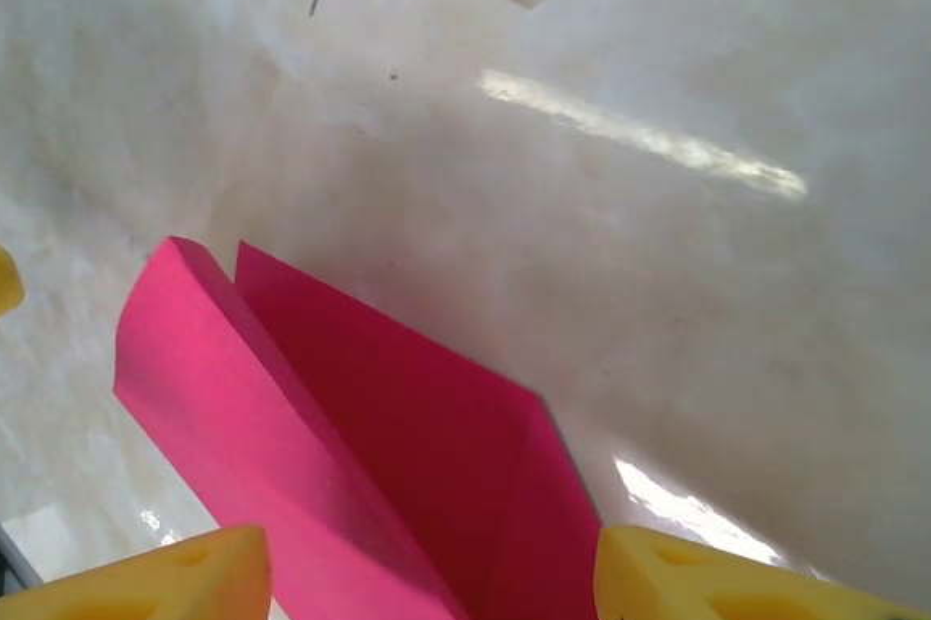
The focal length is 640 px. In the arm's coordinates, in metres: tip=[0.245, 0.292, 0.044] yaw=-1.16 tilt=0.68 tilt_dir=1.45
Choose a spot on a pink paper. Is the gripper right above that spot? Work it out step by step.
Pink paper: pixel (414, 490)
Where the gripper would land: (532, 484)
Error right in the image ≈ -0.027 m
Error up in the image ≈ -0.008 m
Image right, in the arm's axes = (cos(yaw), sin(yaw)) = (cos(-1.16), sin(-1.16)) = (0.399, -0.917)
Image up, in the arm's axes = (-sin(yaw), cos(yaw)) = (0.917, 0.399)
Move = error right × image right + error up × image up = -0.027 × (0.399, -0.917) + (-0.008) × (0.917, 0.399) = (-0.018, 0.022) m
Target = tip + move = (0.245, 0.292) + (-0.018, 0.022) = (0.227, 0.314) m
Length of the move = √((-0.018)² + 0.022²) = 0.028 m
Lined up (within 0.02 m)? 0.028 ≥ 0.02, so no
